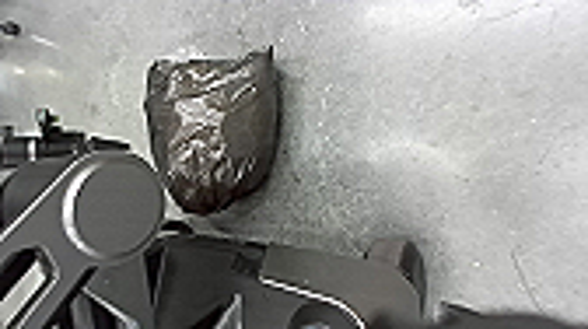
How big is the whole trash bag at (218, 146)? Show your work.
Actual size ≈ 27.9 cm
Opposite edges: (208, 61), (225, 204)
Size in the image = √((225 − 208)² + (204 − 61)²) = 144 px
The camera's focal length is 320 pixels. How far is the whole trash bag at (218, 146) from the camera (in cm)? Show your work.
Distance = focal length × actual size ÷ size in the image = 320 × 27.9 ÷ 144 = 62.0 cm
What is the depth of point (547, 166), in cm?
46.0
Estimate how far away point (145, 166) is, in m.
0.340
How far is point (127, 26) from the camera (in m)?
1.057
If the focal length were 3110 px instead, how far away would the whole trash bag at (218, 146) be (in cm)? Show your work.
Distance = focal length × actual size ÷ size in the image = 3110 × 27.9 ÷ 144 = 602.6 cm
